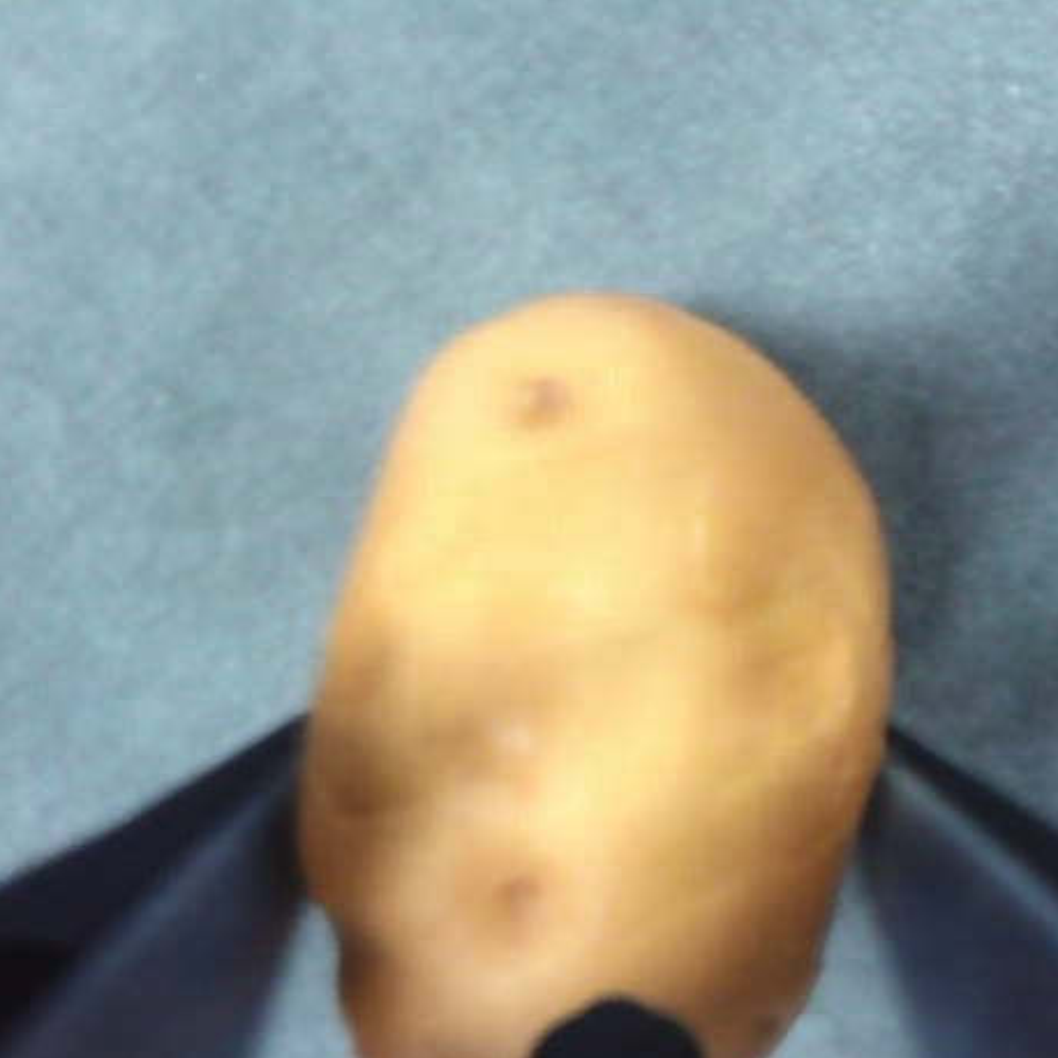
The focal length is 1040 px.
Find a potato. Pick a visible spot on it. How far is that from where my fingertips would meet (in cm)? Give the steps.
Where the fingertips would meet: at (601, 731), depth ≈ 13.4 cm
Potato: at (611, 580), depth ≈ 8.6 cm
Forward = object depth − fingertip depth = 8.6 − 13.4 = -4.8 cm
Right of the fingertips ≈ 0.1 cm
Down from the fingertips ≈ -2.2 cm
Total distance = √(forward² + right² + down²) = √((-4.8)² + 0.1² + (-2.2)²) = 5.3 cm
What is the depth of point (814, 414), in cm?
10.8
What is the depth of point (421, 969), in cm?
8.4
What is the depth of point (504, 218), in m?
0.145
